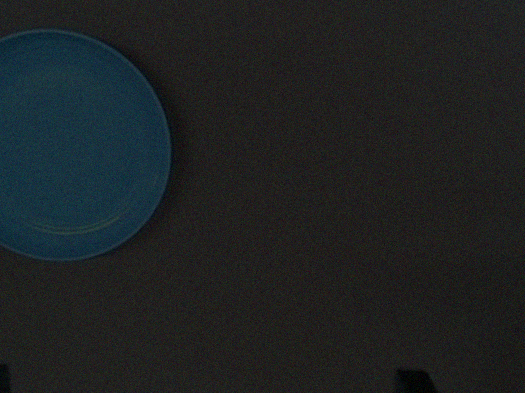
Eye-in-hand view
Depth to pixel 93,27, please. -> Its depth is about 21.1 inches.
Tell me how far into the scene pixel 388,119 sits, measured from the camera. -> It's about 21.9 inches away.
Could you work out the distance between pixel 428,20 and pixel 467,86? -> Looks like 2.6 inches.
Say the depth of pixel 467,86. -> Approximately 21.6 inches.
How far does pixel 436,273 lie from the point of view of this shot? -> About 23.4 inches from the camera.
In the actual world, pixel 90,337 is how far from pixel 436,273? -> Around 12.7 inches.
